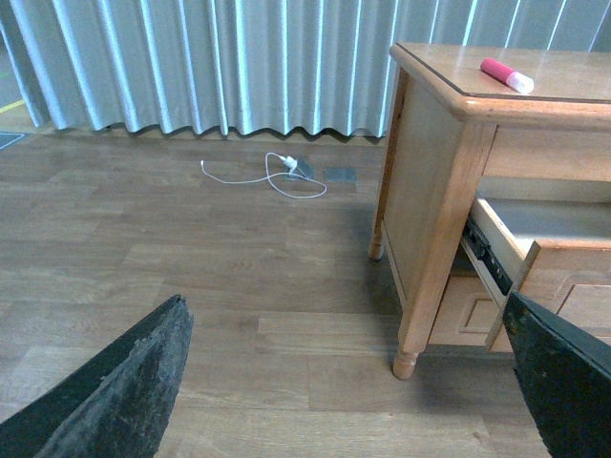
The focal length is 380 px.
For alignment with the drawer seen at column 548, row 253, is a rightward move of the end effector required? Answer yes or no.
yes
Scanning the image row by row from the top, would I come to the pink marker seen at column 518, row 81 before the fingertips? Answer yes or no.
yes
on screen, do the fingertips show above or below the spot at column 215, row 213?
below
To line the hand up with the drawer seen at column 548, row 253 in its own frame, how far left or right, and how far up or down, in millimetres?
right by 210 mm, down by 119 mm
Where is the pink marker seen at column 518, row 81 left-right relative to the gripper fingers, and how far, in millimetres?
right by 227 mm
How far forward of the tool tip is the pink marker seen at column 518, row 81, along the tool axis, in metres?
0.367 m
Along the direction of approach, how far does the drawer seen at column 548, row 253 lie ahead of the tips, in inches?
8.2 in
